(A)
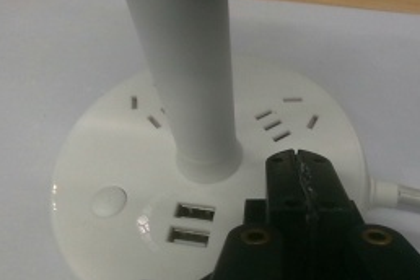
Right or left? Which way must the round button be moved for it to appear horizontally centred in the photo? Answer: Right.
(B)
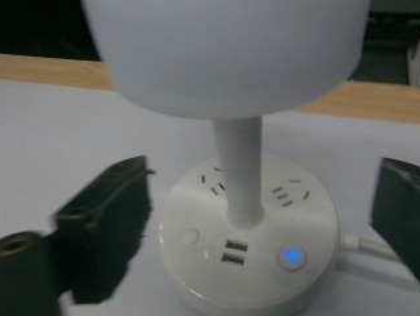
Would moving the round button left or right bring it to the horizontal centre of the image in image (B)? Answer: Left.
